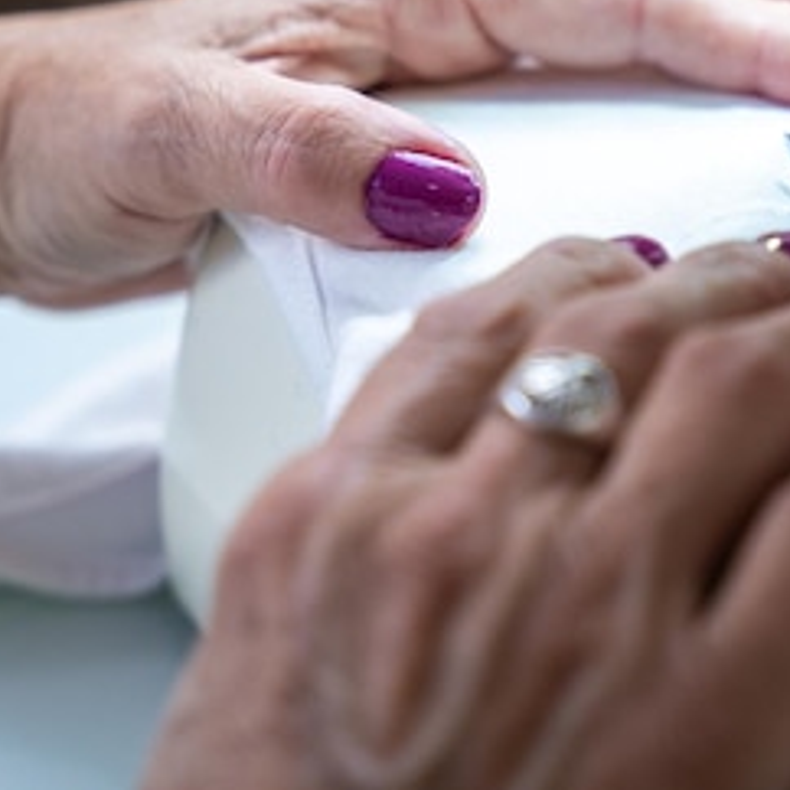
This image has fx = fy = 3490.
Could you figure out which of the white fabric at (674, 174) and the ring on finger at (563, 396) is farther away? The white fabric
